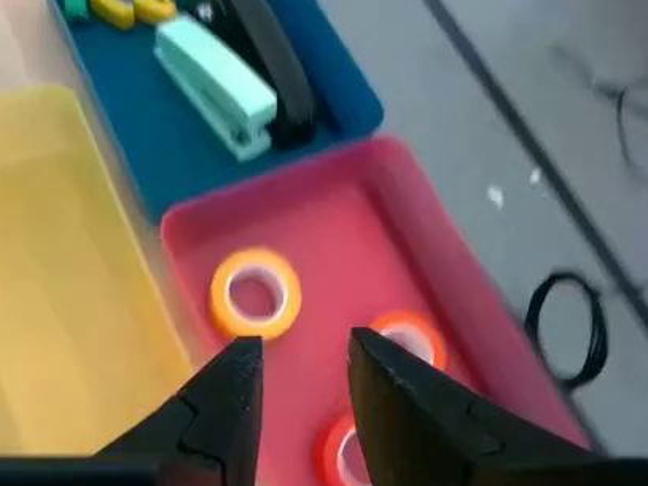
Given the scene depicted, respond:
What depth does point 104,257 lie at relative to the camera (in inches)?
13.49

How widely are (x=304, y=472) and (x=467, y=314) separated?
15.7cm

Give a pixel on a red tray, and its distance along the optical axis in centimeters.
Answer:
(427, 225), 38.2 centimeters

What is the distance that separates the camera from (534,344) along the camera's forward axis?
4.445 ft

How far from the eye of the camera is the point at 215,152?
402mm

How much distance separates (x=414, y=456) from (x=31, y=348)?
1.021 ft

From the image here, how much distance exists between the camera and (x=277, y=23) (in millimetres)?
399

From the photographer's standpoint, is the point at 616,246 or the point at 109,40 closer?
the point at 109,40

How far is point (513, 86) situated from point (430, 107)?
0.327 meters

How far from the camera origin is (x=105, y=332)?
326 millimetres

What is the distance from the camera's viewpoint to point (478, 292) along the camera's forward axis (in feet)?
1.197

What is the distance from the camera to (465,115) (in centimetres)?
166.0

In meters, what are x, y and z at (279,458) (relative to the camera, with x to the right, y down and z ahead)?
(-0.030, 0.142, 0.333)

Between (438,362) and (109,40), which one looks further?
(109,40)

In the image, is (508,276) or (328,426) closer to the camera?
(328,426)

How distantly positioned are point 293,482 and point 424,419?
0.294 meters

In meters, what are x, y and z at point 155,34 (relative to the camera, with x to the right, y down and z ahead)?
(-0.142, -0.176, 0.425)

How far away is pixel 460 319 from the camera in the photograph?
38.8cm
